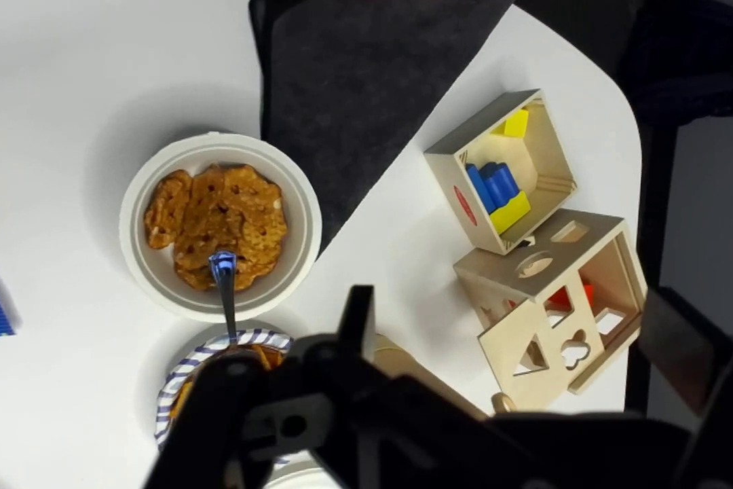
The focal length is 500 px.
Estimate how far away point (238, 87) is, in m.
0.442
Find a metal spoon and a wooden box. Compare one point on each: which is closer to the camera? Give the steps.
Metal spoon: at (223, 259), depth ~ 37.8 cm
Wooden box: at (531, 153), depth ~ 60.8 cm
Comparison: 37.8 < 60.8
Closer to the camera: metal spoon
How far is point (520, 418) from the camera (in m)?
0.098
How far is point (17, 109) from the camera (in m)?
0.371
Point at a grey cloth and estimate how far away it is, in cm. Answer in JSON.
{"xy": [371, 56], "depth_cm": 48.7}
